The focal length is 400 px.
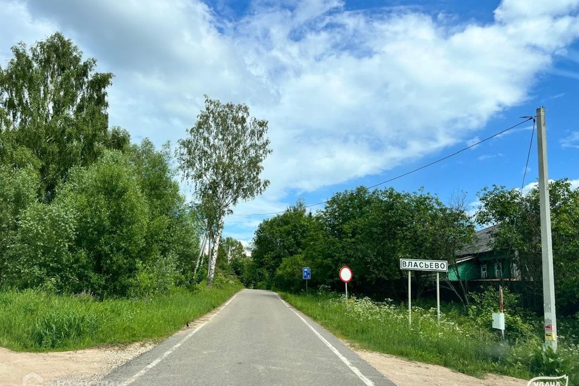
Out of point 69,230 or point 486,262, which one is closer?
point 69,230

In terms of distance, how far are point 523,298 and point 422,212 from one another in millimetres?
7379

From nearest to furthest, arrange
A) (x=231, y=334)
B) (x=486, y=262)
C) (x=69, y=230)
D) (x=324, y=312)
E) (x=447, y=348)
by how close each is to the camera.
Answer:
(x=447, y=348), (x=231, y=334), (x=69, y=230), (x=324, y=312), (x=486, y=262)

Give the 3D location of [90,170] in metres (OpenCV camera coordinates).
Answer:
(-10.11, -1.12, 20.16)

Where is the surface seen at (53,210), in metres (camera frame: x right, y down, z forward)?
(-9.72, 0.73, 16.34)

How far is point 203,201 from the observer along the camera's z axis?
3562 centimetres

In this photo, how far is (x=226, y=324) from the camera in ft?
48.6

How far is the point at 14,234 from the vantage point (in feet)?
63.7

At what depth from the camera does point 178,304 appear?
17.8m

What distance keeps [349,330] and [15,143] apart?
83.2ft

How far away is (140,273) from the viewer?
1762 centimetres

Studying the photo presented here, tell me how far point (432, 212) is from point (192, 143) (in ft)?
70.8

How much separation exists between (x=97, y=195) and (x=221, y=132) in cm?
1964

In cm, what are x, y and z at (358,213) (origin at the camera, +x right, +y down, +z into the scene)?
(589, 172, 3391)

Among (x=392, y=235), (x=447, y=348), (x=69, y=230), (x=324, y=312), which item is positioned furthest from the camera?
(x=392, y=235)

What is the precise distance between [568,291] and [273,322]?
46.4 feet

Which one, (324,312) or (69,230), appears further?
(324,312)

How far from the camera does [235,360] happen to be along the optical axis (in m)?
8.09

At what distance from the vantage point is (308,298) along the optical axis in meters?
30.1

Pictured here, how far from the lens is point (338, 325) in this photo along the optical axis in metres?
15.1

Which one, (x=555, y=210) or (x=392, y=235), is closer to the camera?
(x=555, y=210)

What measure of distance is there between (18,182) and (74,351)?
54.1ft

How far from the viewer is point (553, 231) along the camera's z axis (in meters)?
19.4
